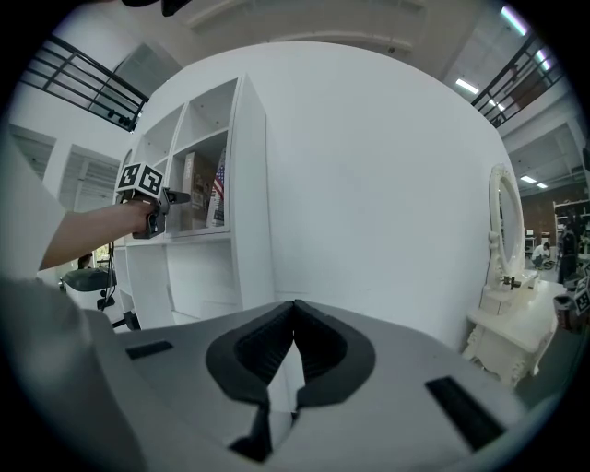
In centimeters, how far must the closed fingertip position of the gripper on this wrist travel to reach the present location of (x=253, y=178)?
41.4

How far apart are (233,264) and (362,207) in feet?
1.527

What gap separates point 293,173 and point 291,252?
0.313m

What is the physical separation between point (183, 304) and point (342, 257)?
891mm

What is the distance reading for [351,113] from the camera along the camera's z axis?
1.617ft

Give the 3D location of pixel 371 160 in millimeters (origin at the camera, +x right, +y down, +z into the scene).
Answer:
(301, -295, 480)

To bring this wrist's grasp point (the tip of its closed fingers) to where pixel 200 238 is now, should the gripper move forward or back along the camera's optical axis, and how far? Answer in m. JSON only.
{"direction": "forward", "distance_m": 0.221}

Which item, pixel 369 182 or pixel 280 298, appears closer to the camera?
pixel 369 182

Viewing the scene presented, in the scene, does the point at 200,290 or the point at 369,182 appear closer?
the point at 369,182

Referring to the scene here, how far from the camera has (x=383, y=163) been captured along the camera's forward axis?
47.0cm

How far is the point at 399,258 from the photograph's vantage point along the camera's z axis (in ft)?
1.491

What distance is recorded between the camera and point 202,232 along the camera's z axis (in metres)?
0.328

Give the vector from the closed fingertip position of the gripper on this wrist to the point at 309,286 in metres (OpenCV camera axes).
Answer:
(0.059, 0.147, 0.409)

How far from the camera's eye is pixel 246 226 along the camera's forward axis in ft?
1.193

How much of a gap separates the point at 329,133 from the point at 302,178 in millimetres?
242

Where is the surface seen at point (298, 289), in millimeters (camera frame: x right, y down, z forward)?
(9, 214, 523)

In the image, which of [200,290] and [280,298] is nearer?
[280,298]

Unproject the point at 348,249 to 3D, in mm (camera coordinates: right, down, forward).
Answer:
(195, 55, 492)

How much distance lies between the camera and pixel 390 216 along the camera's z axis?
0.465 meters

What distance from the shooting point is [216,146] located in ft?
1.246

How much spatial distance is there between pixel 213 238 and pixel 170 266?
65.2 cm

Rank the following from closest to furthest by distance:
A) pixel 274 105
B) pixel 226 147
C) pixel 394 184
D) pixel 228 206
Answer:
1. pixel 228 206
2. pixel 226 147
3. pixel 394 184
4. pixel 274 105

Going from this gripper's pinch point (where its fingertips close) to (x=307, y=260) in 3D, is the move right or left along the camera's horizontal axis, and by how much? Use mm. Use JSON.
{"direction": "right", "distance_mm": 51}

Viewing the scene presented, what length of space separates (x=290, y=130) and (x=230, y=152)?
0.366 m

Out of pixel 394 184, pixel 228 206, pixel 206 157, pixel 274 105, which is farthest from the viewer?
pixel 274 105

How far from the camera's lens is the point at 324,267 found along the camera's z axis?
0.507 metres

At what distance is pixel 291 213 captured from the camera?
533 mm
